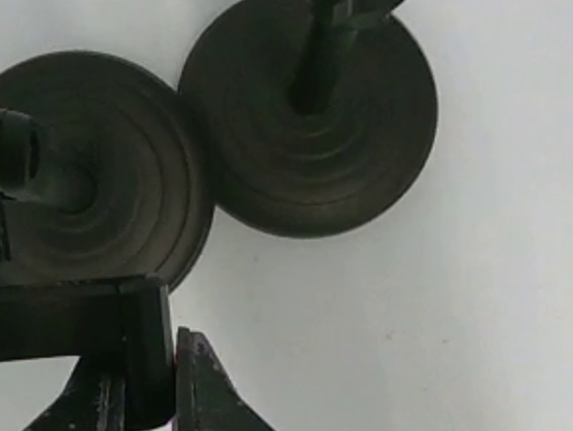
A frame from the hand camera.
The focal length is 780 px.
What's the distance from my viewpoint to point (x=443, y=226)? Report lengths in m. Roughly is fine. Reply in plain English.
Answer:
Approximately 0.35 meters.
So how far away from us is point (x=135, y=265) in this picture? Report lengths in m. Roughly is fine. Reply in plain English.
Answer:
About 0.32 meters from the camera.
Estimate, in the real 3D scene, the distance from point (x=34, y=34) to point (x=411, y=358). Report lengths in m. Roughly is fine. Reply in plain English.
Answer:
Around 0.22 meters, point to point.
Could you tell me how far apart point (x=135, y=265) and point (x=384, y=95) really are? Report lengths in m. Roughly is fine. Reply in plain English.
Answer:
I get 0.13 meters.
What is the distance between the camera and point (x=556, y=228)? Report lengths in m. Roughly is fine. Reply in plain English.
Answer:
It's about 0.36 meters away.
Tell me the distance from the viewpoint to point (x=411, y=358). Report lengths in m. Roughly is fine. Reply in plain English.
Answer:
Close to 0.34 meters.
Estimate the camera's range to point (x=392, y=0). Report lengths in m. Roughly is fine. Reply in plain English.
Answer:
0.19 meters.
